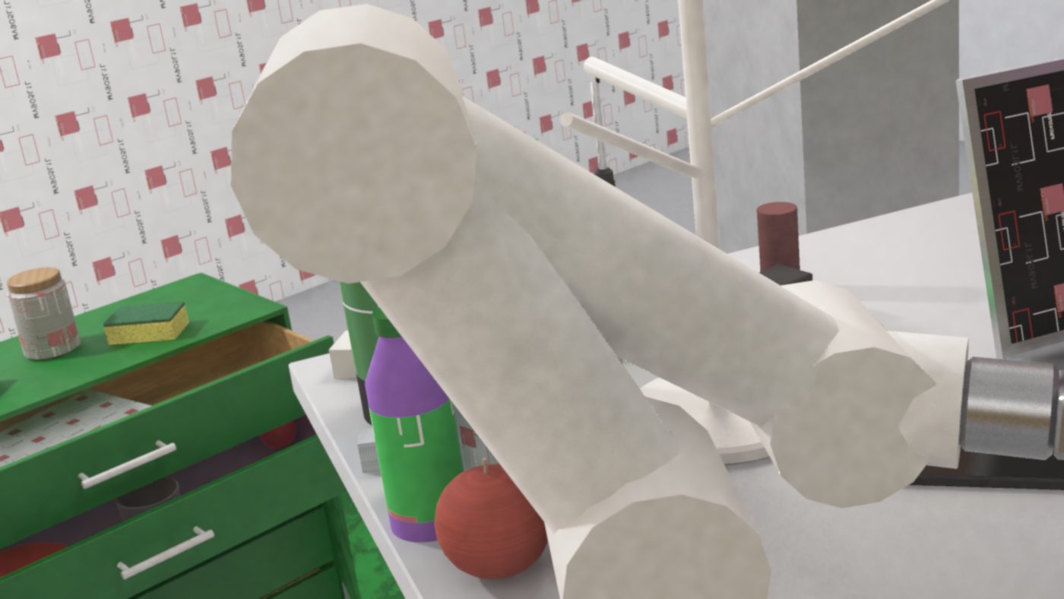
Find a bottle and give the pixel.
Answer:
(410, 434)

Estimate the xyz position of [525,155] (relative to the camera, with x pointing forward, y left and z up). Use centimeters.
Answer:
(54.6, 0.3, 6.0)

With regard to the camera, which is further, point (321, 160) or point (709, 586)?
point (709, 586)

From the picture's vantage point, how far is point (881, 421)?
0.67m

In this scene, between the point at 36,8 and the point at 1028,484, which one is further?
the point at 36,8

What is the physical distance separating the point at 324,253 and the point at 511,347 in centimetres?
8.7

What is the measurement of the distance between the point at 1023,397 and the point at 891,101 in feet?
6.09

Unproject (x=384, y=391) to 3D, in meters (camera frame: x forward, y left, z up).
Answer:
(0.833, 0.093, -0.058)

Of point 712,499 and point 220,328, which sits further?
point 220,328

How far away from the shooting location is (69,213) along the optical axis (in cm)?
350.8

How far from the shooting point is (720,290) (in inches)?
24.16

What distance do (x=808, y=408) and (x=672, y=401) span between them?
32.6 cm

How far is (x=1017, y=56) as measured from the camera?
174.63 inches

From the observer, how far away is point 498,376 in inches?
21.13

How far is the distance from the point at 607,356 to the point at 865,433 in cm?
18.2

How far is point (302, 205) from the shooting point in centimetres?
48.8

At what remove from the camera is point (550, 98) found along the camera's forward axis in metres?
4.54

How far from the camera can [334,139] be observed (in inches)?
18.90
